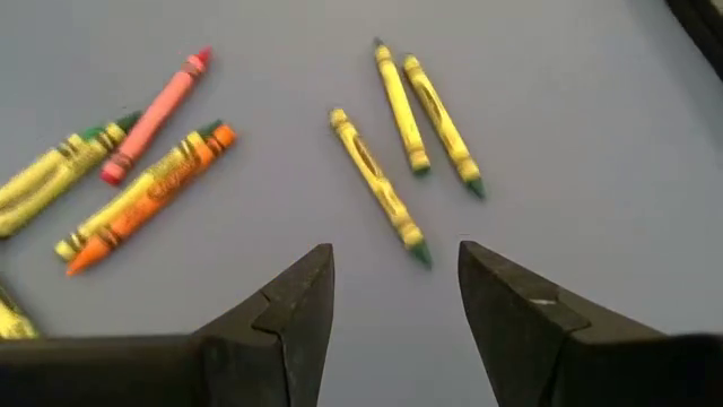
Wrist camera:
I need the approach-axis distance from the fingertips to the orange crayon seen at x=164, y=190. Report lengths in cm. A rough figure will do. 6
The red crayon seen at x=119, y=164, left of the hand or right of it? left
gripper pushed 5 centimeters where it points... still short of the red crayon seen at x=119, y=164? Yes.
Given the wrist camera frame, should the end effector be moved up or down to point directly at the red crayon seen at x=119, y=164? up
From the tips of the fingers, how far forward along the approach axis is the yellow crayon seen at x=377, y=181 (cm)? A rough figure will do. 7
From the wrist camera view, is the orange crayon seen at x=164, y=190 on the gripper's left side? Yes.
